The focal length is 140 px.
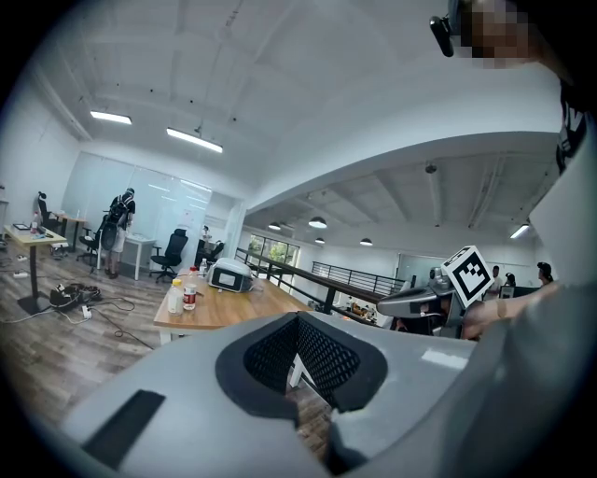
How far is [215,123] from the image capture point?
2.479m

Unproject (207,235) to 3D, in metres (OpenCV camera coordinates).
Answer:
(-3.914, -0.212, 5.509)

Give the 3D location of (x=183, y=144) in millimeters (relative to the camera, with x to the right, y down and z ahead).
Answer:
(-3114, -2629, 2749)

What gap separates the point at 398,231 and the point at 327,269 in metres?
4.107

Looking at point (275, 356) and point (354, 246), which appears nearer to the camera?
point (275, 356)

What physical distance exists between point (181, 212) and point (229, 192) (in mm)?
1379

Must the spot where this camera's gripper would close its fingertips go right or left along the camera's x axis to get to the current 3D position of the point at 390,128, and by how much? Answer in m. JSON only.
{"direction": "right", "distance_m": 0.866}

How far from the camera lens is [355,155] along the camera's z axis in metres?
1.260

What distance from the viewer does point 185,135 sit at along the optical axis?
6.274 feet

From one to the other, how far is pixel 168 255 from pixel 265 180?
290.6 cm

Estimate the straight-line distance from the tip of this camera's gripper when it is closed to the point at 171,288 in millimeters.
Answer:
727

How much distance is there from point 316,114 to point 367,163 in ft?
6.165

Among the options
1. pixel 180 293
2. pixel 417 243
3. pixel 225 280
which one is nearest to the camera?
pixel 180 293

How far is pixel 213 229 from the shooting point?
18.496ft

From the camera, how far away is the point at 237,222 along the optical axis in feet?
12.830

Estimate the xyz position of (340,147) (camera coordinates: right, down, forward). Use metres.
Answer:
(0.515, -1.118, 1.462)

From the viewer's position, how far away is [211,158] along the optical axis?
324.6 centimetres

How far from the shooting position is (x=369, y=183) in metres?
3.587

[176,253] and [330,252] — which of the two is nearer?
[176,253]

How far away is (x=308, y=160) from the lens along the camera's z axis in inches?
76.82

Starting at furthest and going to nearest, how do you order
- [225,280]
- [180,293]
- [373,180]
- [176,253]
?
[373,180], [176,253], [225,280], [180,293]

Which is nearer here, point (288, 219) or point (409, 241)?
point (409, 241)

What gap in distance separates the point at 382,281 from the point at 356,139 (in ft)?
20.318

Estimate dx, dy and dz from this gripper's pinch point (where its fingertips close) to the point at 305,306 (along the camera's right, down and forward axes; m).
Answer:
(0.056, 0.491, 0.985)

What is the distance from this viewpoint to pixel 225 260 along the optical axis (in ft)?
3.481

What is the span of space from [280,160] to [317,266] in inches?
255.83

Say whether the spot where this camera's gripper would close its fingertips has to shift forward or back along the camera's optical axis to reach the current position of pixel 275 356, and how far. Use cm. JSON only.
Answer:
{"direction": "back", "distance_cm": 3.0}
